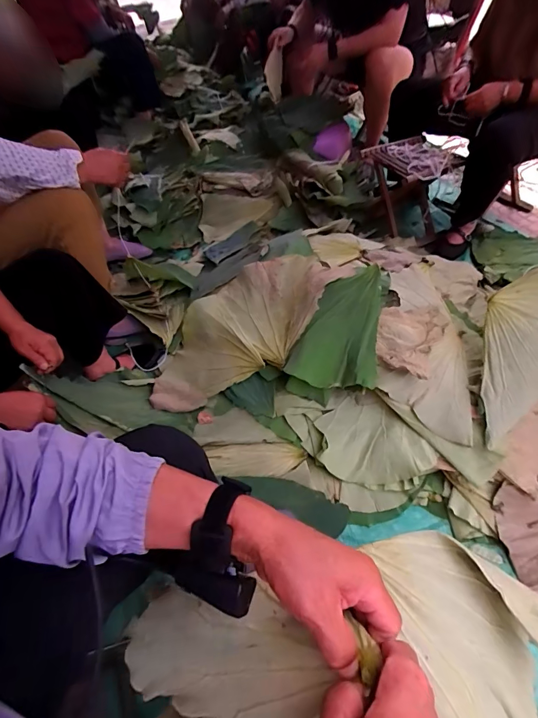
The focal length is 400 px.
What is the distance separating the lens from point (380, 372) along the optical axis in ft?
2.94

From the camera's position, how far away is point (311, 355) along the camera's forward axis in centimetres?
92.2

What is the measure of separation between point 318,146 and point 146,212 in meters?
0.77

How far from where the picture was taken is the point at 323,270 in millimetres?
1030

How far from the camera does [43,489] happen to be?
1.111ft

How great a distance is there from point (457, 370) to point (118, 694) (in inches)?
35.29

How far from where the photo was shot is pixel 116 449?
0.37 m

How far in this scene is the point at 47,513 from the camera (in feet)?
1.10

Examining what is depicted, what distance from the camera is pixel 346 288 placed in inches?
37.81

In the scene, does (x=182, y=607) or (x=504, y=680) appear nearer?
(x=182, y=607)

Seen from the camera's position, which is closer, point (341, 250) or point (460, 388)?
point (460, 388)

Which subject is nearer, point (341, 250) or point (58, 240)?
point (58, 240)

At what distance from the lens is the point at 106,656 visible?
2.271 ft

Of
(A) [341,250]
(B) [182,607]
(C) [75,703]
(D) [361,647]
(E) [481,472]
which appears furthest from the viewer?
(A) [341,250]

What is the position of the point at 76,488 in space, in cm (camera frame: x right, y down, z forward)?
(-16.3, 11.0, 33.9)

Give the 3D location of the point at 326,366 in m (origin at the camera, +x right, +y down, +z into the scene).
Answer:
(0.130, 0.018, 0.905)

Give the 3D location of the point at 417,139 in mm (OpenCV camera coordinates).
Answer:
(508, -752, 1368)

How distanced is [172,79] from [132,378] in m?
2.09

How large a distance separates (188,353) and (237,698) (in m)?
0.84

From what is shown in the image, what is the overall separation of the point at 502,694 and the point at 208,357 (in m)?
0.85

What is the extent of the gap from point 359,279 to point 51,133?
97.6 centimetres

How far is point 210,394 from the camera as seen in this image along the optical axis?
1033 millimetres

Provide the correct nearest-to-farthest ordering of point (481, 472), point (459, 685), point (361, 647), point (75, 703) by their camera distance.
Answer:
1. point (361, 647)
2. point (459, 685)
3. point (75, 703)
4. point (481, 472)
